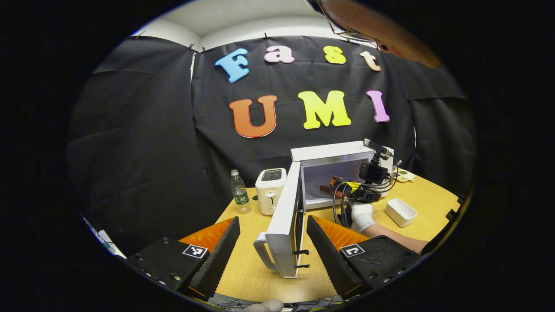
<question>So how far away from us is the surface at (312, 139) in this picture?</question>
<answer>About 86.1 centimeters</answer>
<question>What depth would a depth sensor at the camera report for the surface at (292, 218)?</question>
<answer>About 16.2 centimeters</answer>
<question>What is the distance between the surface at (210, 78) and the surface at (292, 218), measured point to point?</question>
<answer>About 106.1 centimeters</answer>
